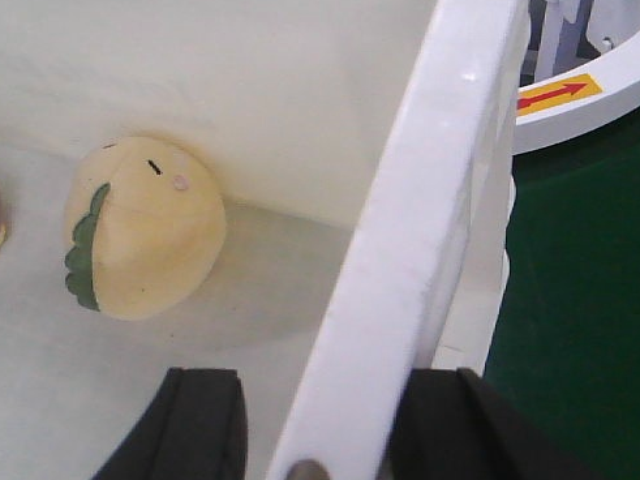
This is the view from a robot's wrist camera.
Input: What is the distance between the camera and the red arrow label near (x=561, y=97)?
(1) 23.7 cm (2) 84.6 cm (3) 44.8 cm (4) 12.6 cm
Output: 3
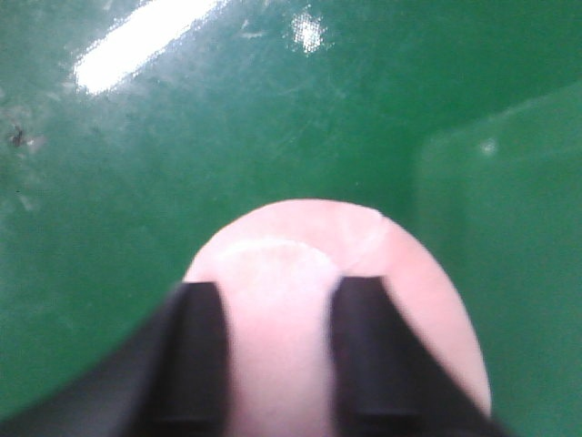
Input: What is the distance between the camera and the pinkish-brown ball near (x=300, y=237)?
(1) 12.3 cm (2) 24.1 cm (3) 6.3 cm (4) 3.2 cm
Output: 1
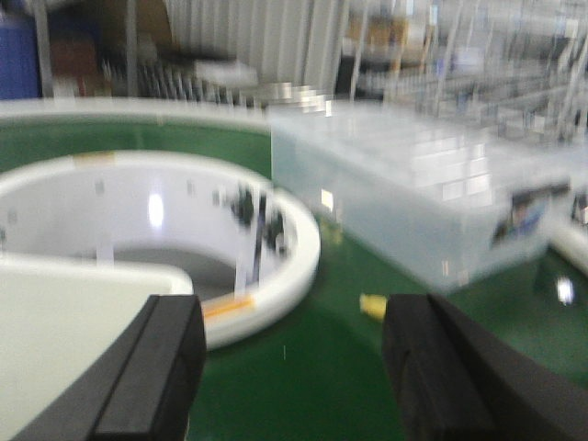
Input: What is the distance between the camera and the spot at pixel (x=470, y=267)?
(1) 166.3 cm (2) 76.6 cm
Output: 2
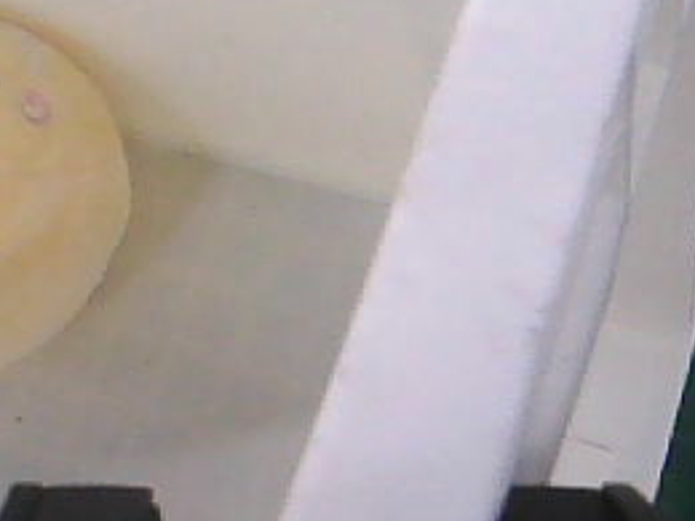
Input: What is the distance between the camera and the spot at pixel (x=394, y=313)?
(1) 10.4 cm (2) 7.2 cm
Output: 1
